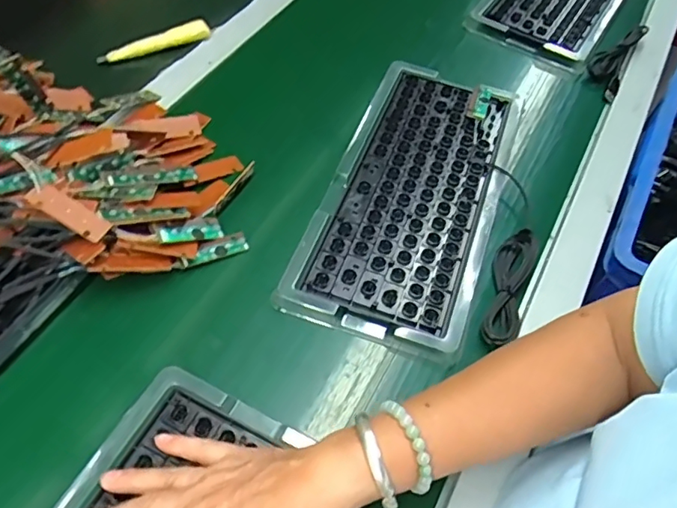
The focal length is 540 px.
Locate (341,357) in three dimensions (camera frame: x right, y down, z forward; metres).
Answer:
(0.003, 0.081, 0.431)

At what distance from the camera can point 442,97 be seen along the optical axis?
1.944 ft

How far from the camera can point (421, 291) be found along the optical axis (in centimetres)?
45.1

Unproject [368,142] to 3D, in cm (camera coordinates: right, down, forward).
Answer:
(3.1, -11.2, 54.5)

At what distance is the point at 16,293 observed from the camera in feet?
1.396

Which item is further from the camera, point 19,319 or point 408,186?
point 408,186

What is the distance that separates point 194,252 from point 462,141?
0.940 ft

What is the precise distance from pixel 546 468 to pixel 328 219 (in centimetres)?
26.7

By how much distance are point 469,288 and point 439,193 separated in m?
0.108

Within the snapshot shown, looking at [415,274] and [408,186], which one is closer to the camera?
[415,274]

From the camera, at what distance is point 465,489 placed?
35.0 cm

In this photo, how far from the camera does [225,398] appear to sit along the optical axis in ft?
1.314

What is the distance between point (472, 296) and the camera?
0.442 meters

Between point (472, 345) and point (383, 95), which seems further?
point (383, 95)

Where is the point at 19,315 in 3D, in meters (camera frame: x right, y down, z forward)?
(-0.236, 0.046, 0.422)

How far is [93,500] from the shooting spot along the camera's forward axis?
1.188 feet

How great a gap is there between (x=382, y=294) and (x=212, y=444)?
0.569 ft

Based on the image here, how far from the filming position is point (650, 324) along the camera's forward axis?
304mm

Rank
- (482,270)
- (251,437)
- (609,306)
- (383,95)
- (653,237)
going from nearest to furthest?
1. (609,306)
2. (251,437)
3. (482,270)
4. (383,95)
5. (653,237)

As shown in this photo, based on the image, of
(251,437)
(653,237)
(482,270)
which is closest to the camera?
(251,437)

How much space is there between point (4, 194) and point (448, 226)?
362 mm

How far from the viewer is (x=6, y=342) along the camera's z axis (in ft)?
1.364

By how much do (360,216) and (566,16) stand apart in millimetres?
442
